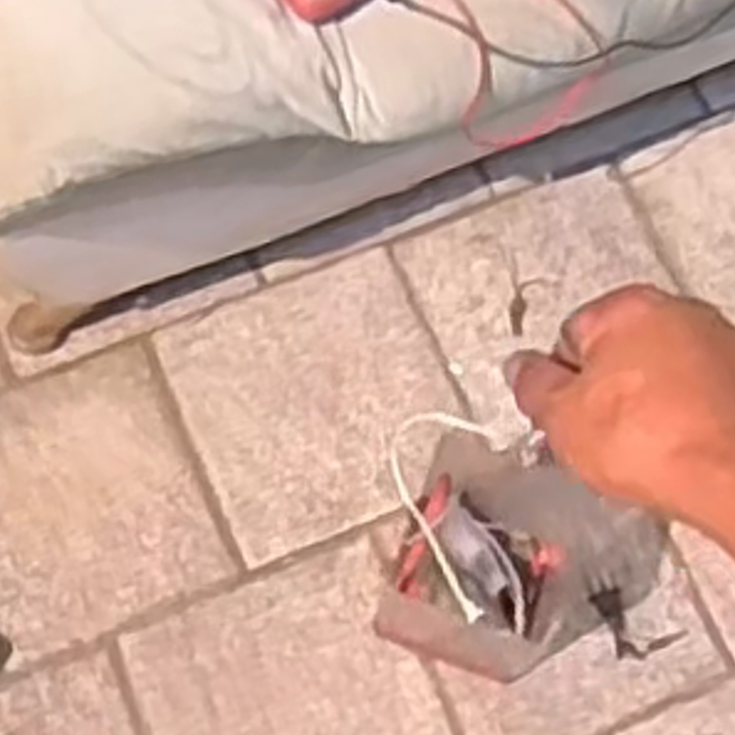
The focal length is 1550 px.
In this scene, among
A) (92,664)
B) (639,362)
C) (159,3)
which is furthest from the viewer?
(92,664)

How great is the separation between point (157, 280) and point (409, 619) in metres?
0.371

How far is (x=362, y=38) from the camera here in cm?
112.1

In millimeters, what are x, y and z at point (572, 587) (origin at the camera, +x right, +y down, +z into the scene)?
(182, 194, 1396)

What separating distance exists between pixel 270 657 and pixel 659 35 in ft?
2.034

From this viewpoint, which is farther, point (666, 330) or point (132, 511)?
point (132, 511)

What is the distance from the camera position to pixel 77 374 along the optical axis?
1433 millimetres

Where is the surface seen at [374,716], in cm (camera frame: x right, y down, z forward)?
(0.6, 29.9, 136.8)

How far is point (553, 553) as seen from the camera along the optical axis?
140.3 centimetres

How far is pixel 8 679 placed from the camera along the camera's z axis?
4.442ft

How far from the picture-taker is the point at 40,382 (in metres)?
1.433

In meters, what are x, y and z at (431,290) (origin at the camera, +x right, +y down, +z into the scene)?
(0.061, -0.073, 1.472)

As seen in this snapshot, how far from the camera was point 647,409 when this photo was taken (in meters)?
0.586

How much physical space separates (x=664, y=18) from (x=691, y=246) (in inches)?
13.82

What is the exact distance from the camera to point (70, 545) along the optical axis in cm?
139.1

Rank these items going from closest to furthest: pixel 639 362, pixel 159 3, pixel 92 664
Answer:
pixel 639 362 < pixel 159 3 < pixel 92 664

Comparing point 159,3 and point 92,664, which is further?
point 92,664

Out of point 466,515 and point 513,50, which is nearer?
point 513,50

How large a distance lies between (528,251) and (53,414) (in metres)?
0.471

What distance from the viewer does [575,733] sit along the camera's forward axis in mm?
1368

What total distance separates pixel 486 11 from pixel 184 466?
1.686 feet

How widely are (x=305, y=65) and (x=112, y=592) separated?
20.51 inches

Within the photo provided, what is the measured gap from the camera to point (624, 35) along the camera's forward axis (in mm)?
1183
